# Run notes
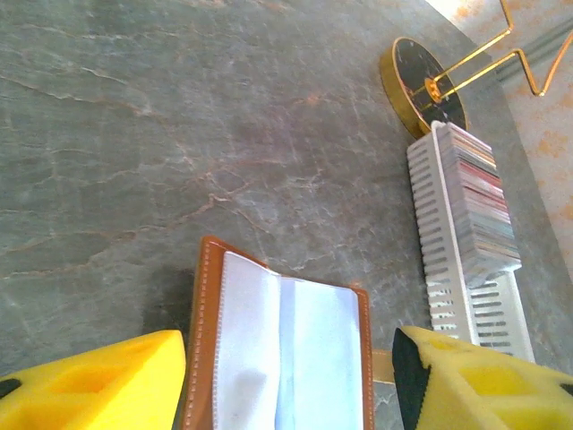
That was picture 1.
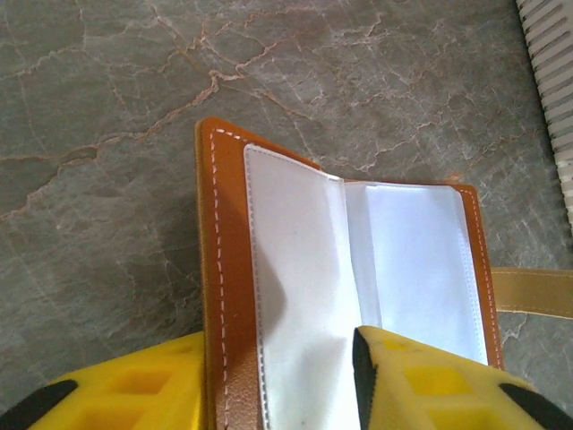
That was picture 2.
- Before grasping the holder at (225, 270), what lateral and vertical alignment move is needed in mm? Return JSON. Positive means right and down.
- {"right_mm": -15, "down_mm": -24}
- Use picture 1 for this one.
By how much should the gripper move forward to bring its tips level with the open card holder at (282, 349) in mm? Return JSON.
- {"result_mm": 82}
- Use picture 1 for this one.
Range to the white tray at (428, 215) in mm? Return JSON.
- {"result_mm": 341}
